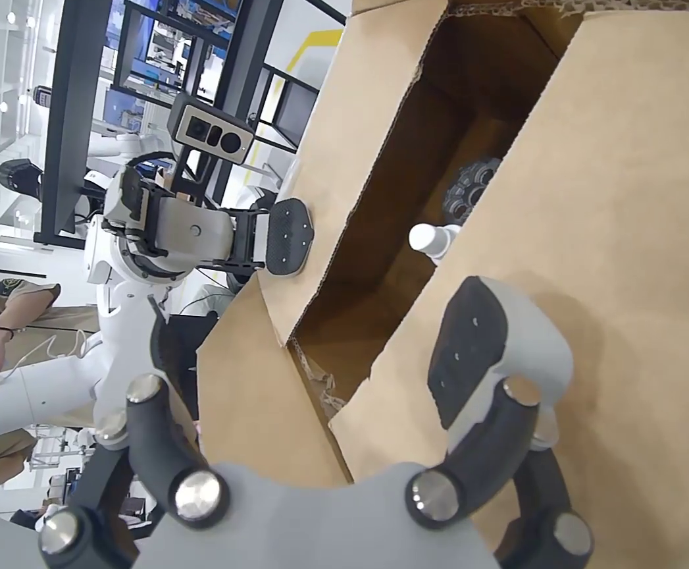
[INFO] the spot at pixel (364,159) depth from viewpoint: 20 centimeters
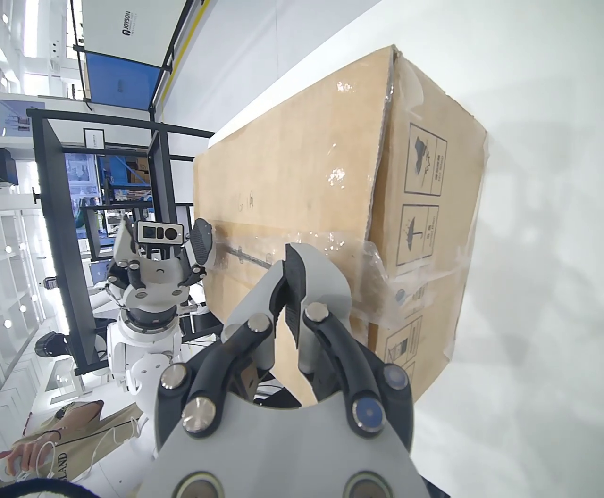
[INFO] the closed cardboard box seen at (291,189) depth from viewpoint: 17 centimeters
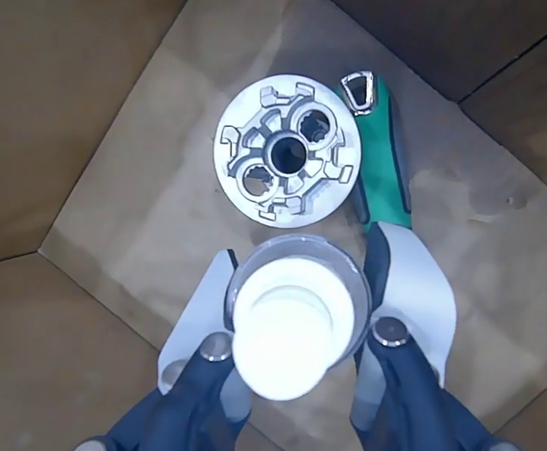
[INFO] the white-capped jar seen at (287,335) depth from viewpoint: 8 centimeters
